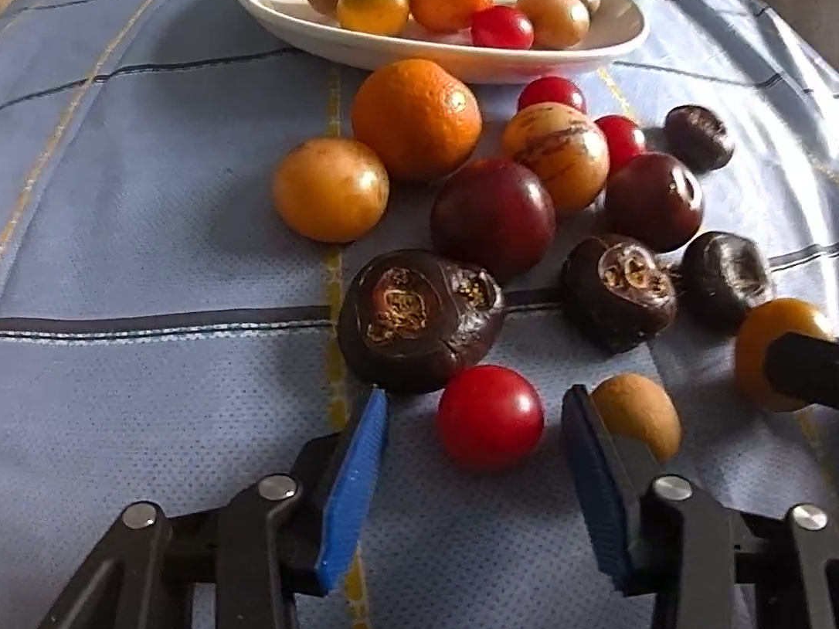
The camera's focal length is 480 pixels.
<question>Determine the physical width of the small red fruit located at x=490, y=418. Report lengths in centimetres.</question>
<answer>About 2.7 centimetres.</answer>
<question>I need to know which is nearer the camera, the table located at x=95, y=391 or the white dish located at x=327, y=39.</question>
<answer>The table.</answer>
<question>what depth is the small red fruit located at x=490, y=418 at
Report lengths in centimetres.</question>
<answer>About 10.8 centimetres.</answer>
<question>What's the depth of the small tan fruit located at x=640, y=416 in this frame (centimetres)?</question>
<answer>About 11.3 centimetres.</answer>
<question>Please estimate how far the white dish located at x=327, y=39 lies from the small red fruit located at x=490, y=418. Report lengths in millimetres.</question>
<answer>About 164 millimetres.</answer>
